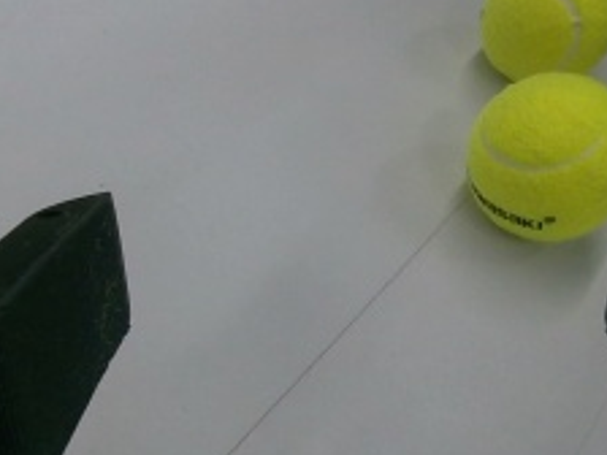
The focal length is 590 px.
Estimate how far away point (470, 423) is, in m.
0.209
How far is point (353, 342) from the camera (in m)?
0.218
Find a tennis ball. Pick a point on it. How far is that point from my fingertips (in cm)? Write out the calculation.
Where the fingertips would meet: at (355, 250), depth ≈ 10.8 cm
Tennis ball: at (556, 147), depth ≈ 21.0 cm
Ahead = object depth - fingertip depth = 21.0 - 10.8 = 10.2 cm
Right of the fingertips ≈ 7.7 cm
Down from the fingertips ≈ -4.2 cm
Distance = √(ahead² + right² + down²) = √(10.2² + 7.7² + (-4.2)²) = 13.5 cm
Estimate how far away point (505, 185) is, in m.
0.223
